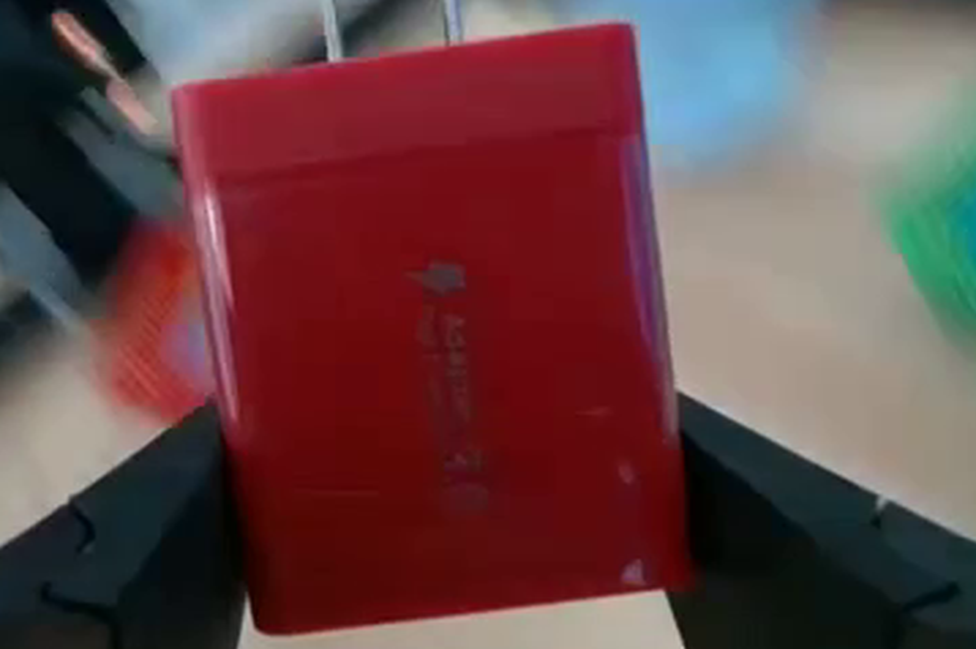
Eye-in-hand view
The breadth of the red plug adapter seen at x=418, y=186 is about 44mm.
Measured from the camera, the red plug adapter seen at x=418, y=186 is 84mm away.
